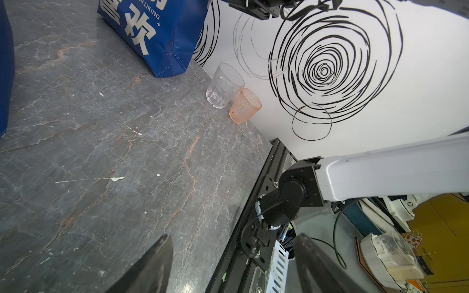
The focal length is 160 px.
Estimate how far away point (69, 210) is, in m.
0.184
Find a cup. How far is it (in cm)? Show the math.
Position in the image: (245, 105)
Opposite edges: (234, 100), (254, 114)
Apparent size = sqrt((254 - 234)^2 + (114 - 100)^2) = 24 px
True size: about 6.8 cm
Depth = focal length * true size / apparent size = 160 * 6.8 / 24 = 45.3 cm
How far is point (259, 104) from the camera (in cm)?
47.5
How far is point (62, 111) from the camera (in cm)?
23.1
